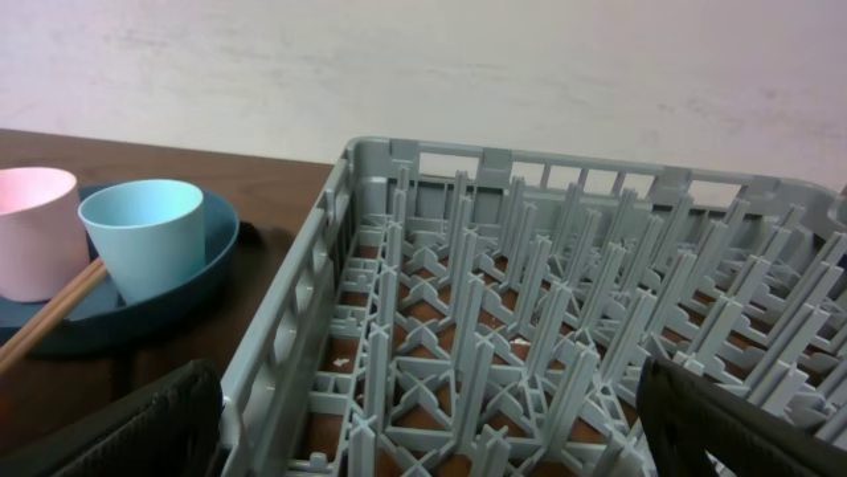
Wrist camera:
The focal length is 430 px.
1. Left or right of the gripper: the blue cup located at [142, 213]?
left
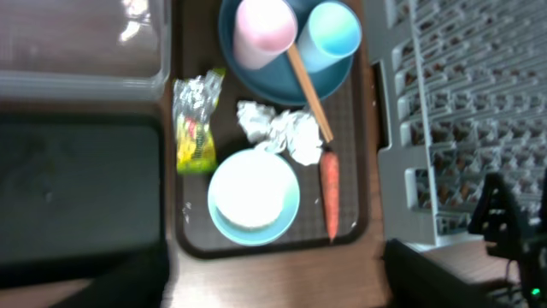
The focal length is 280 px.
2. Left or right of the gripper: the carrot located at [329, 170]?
right
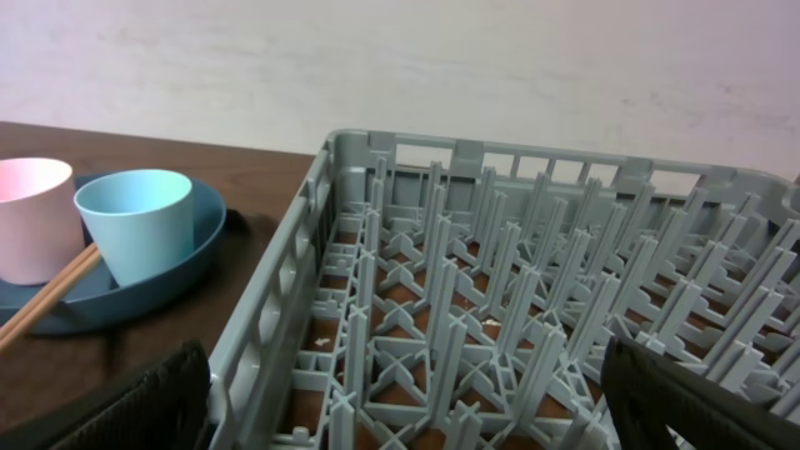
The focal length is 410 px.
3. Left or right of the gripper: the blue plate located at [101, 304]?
left
